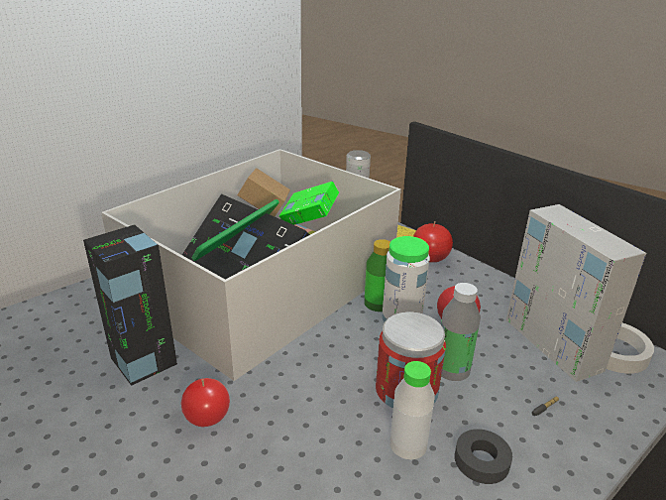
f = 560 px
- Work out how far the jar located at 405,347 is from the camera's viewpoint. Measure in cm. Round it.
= 70
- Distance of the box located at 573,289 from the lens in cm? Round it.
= 78
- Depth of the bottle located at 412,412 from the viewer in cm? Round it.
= 65
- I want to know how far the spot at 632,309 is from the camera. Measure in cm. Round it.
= 118
